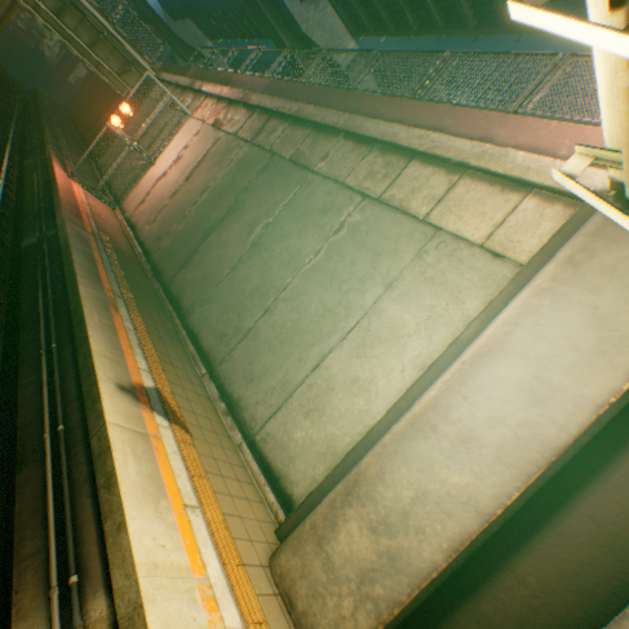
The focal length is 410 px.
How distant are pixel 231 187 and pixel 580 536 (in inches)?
425

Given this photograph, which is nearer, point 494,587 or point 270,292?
point 494,587

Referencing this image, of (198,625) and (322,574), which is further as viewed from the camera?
(322,574)

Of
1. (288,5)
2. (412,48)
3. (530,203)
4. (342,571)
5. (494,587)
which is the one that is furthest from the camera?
(412,48)

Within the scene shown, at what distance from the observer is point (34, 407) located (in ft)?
18.3

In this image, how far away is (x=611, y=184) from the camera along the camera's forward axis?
4670 mm

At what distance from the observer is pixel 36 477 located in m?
4.65

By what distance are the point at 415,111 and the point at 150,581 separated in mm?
9091

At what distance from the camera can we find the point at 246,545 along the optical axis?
479cm

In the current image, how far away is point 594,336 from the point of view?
13.3ft

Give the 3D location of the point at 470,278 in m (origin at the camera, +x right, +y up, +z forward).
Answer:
(2.19, 0.50, 6.04)

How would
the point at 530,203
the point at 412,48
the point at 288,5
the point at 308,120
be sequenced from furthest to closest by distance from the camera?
the point at 412,48 → the point at 288,5 → the point at 308,120 → the point at 530,203

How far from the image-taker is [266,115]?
12.4 m

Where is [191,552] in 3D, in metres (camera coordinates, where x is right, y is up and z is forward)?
(-1.26, -2.44, 4.06)

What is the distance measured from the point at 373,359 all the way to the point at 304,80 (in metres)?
10.0

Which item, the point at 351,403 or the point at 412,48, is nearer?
the point at 351,403

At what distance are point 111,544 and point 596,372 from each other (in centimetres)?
478

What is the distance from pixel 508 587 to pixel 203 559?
2.91 meters

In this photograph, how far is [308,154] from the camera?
10.1 metres

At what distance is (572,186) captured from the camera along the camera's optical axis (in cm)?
436

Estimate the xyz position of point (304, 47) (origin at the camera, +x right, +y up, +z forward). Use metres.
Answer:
(-0.71, 15.78, 25.14)

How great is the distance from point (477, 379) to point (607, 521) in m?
1.57

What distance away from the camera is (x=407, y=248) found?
6.99 metres
